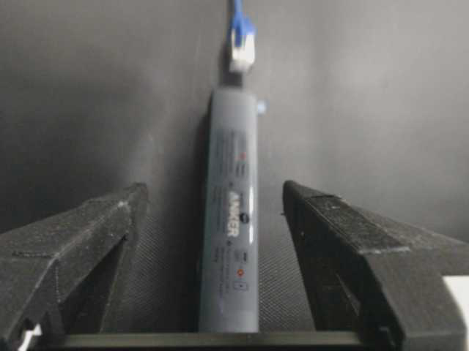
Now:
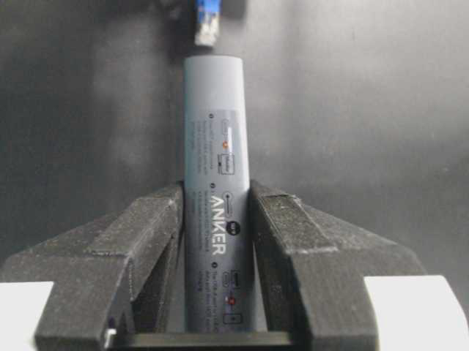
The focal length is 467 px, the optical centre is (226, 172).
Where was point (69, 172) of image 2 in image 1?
[78, 162]
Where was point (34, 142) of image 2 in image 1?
[41, 127]
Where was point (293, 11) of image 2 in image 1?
[324, 28]
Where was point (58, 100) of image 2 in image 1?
[73, 88]
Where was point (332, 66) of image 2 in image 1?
[366, 80]
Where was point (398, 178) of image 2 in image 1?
[446, 196]
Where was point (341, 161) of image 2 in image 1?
[383, 174]
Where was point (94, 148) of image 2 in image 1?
[110, 139]
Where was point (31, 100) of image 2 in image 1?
[43, 85]
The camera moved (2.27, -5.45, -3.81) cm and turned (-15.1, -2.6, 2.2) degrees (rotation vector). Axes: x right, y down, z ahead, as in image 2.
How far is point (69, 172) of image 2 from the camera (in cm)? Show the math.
In image 1: (78, 162)
Lens distortion: small
Corrected for the turn = (78, 162) rotated by (15.1, 2.6, -2.2) degrees = (93, 42)
Shift in y = 42 − 172 = -130 px
Pixels from centre = 42 − 172 = -130 px
Depth = (focal length × move down − pixels from centre × move ahead) / shift = (467 × (-5.45) − (-130) × (-3.81)) / (-130) = (-2545.15 − 495.3) / (-130) = -3040.45 / (-130) = 23.4 cm
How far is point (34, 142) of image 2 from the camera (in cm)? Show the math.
In image 1: (41, 127)
Lens distortion: small
Corrected for the turn = (41, 127) rotated by (15.1, 2.6, -2.2) degrees = (51, 6)
Shift in y = 6 − 142 = -136 px
Pixels from centre = 6 − 172 = -166 px
Depth = (focal length × move down − pixels from centre × move ahead) / shift = (467 × (-5.45) − (-166) × (-3.81)) / (-136) = (-2545.15 − 632.46) / (-136) = -3177.61 / (-136) = 23.4 cm
